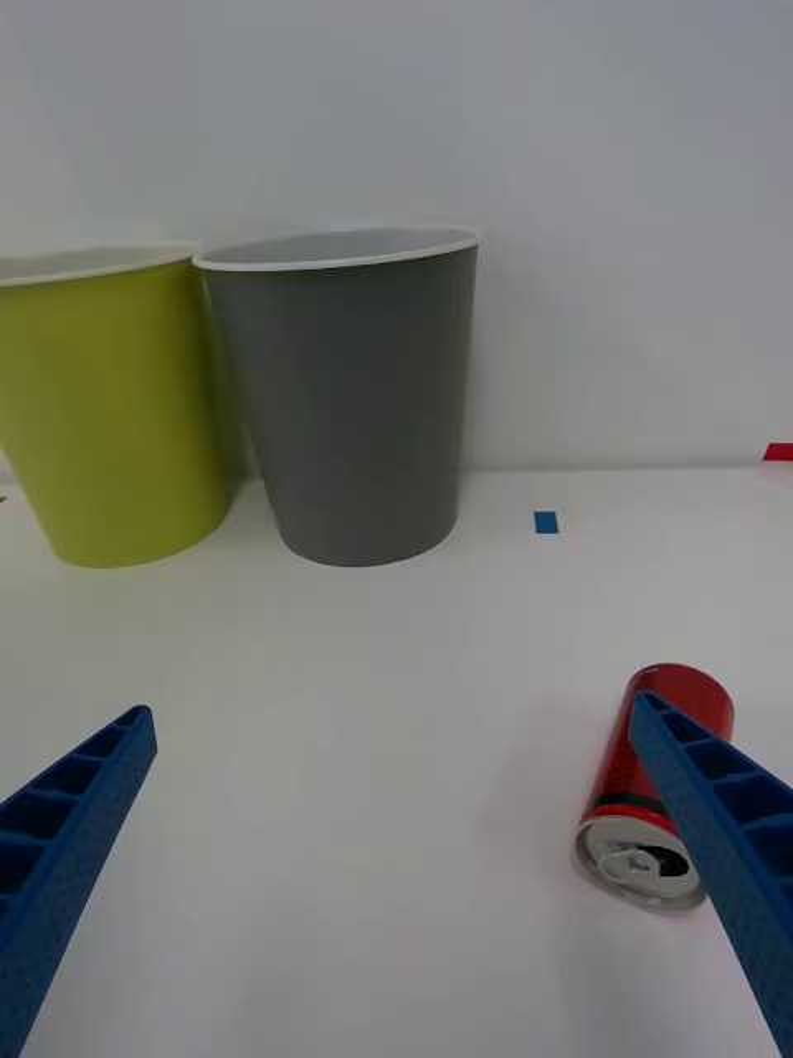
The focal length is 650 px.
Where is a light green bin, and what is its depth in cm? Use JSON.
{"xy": [108, 402], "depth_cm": 46.1}
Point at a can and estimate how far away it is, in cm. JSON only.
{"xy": [623, 835], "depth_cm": 26.1}
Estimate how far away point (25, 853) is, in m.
0.102
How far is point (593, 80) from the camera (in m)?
0.478
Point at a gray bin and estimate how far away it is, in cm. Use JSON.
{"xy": [351, 381], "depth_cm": 42.2}
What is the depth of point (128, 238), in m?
0.570
